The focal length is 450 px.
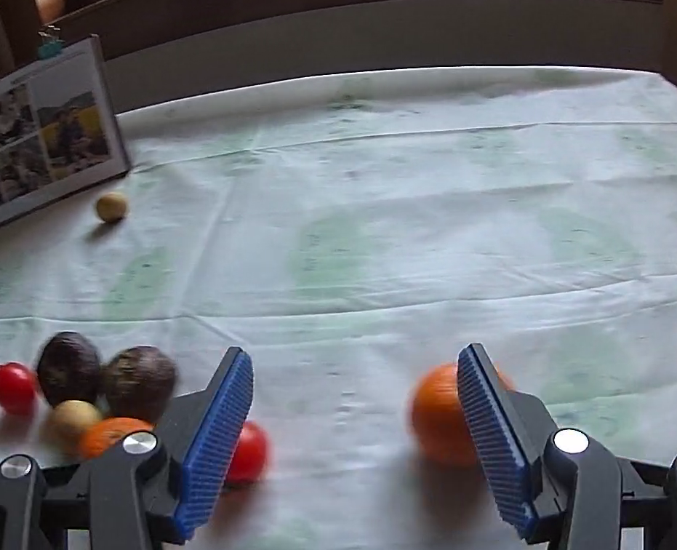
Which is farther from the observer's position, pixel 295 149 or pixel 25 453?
pixel 295 149

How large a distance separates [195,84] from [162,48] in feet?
0.302

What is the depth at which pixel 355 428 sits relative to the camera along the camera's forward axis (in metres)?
0.173

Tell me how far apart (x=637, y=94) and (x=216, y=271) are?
434mm

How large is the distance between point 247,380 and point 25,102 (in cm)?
40.9

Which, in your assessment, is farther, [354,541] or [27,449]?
[27,449]

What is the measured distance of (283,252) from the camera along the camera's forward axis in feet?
0.867

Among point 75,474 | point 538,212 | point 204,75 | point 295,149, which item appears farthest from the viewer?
point 204,75

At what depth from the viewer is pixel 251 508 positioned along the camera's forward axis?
15.3cm

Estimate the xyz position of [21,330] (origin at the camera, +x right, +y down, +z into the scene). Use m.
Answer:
(-0.214, 0.042, 0.246)

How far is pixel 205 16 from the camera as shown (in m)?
0.640

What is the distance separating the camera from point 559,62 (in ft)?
2.065

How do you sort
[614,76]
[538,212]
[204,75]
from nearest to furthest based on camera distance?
1. [538,212]
2. [614,76]
3. [204,75]

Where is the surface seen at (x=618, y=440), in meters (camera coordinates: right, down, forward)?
(0.109, 0.068, 0.143)

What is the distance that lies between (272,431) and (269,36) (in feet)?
2.151

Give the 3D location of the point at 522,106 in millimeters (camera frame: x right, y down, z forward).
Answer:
(168, -152, 363)

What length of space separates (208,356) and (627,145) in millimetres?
340

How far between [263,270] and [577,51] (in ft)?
2.254

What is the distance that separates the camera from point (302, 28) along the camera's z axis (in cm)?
63.6

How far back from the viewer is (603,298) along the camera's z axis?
0.196 m

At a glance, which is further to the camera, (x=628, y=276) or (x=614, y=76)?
(x=614, y=76)

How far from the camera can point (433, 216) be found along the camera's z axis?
26.7 centimetres

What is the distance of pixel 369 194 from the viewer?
11.58 inches
